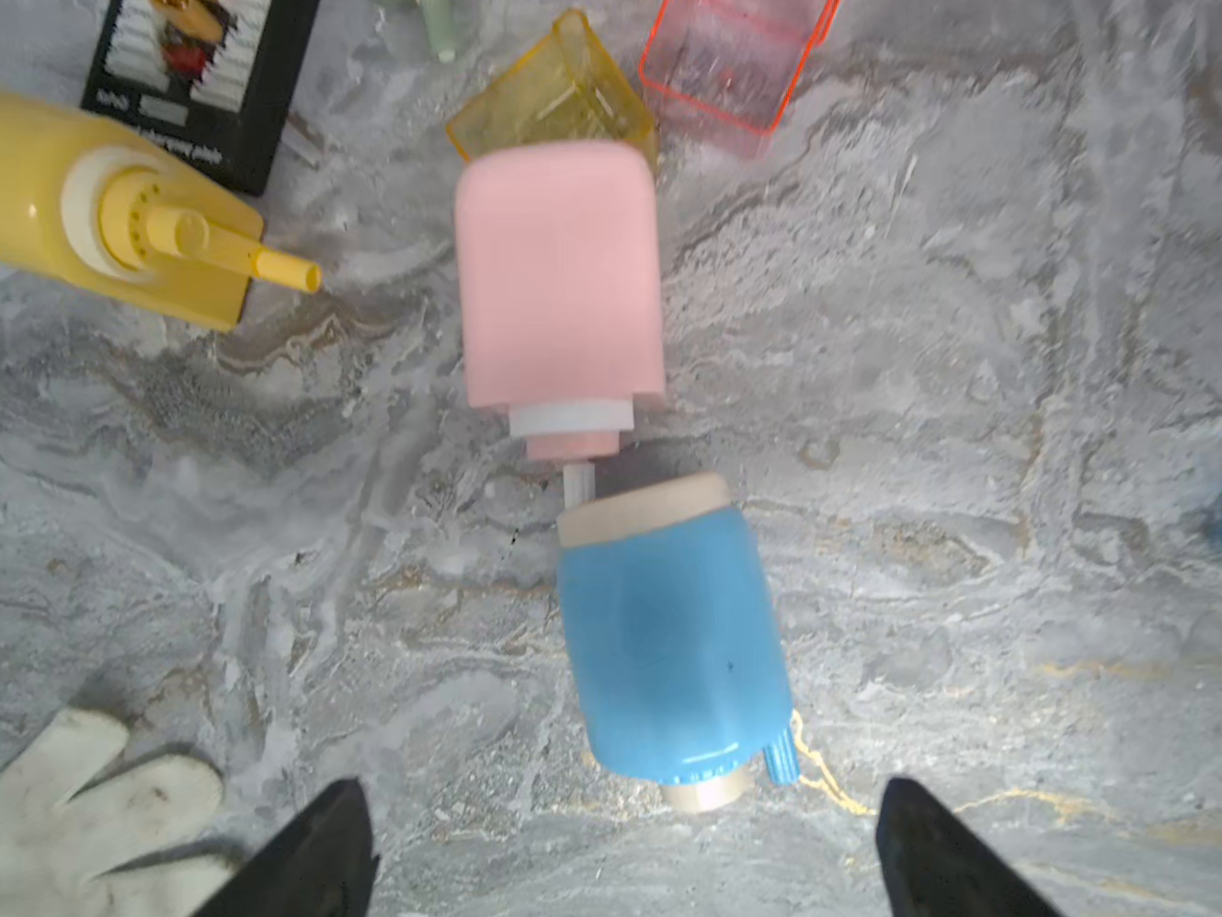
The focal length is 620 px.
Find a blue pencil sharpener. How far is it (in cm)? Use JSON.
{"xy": [672, 634], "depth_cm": 14.8}
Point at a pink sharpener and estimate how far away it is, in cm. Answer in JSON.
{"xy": [557, 270], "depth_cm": 15.8}
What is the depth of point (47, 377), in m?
0.253
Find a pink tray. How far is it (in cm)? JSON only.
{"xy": [741, 40], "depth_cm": 23.1}
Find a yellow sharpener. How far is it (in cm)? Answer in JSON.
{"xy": [42, 197], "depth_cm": 16.4}
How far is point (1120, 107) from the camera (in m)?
0.219
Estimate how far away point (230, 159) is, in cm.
22.6
